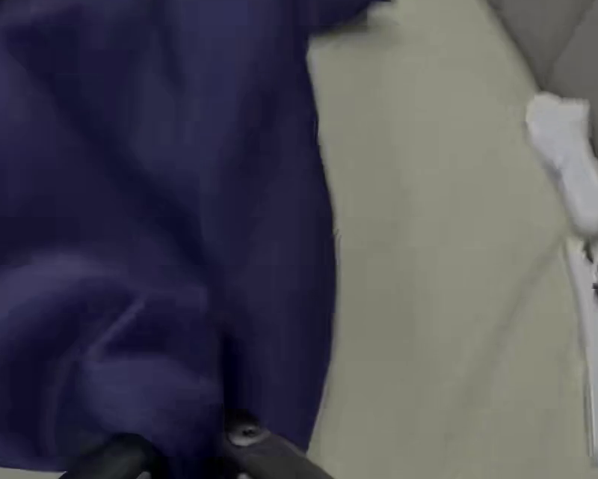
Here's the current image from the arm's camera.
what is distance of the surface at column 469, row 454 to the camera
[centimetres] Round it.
Roughly 18 centimetres.
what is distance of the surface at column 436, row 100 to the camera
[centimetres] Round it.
Roughly 31 centimetres.
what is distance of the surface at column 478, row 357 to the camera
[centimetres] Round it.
Roughly 21 centimetres.
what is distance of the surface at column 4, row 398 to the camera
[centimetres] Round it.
Roughly 11 centimetres.
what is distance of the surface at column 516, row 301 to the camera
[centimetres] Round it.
Roughly 24 centimetres.
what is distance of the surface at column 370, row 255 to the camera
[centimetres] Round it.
Roughly 22 centimetres.
